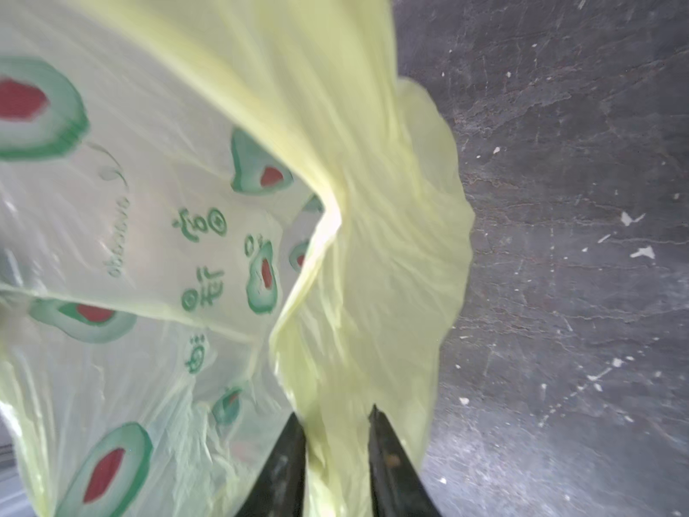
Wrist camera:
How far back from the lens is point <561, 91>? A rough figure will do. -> 249 mm
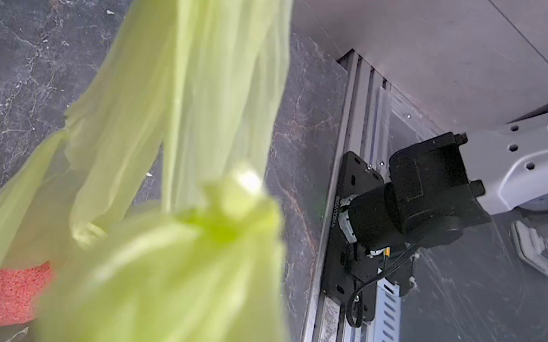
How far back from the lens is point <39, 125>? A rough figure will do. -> 292 mm
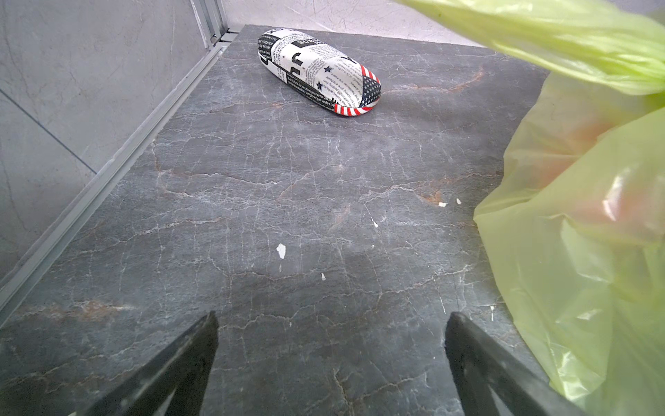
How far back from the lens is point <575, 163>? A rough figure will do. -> 109 mm
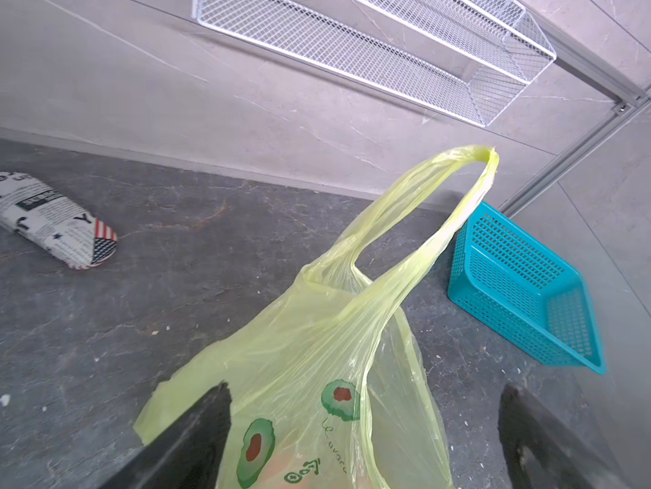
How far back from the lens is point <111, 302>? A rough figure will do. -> 431 mm
